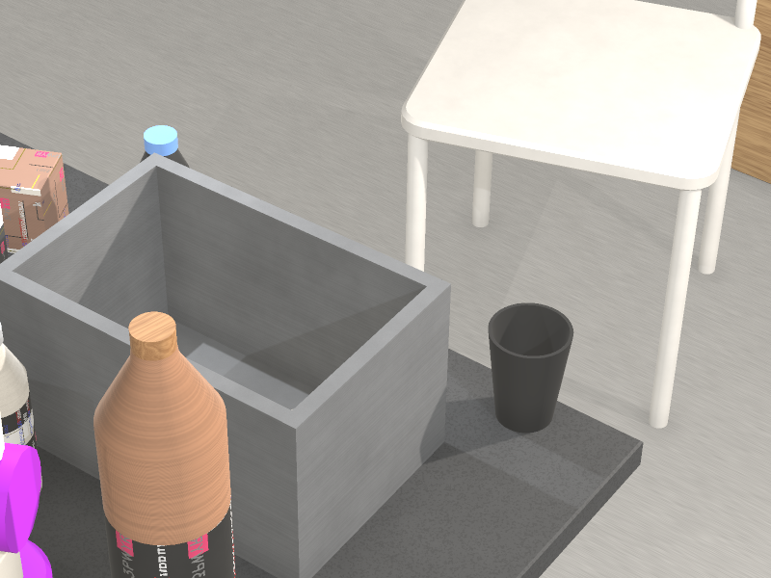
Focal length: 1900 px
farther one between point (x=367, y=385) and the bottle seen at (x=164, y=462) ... point (x=367, y=385)
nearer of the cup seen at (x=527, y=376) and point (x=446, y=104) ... the cup seen at (x=527, y=376)
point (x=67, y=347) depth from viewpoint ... 5 feet
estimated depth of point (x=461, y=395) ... 5 feet
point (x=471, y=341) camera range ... 10 feet
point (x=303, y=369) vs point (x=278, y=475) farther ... point (x=303, y=369)
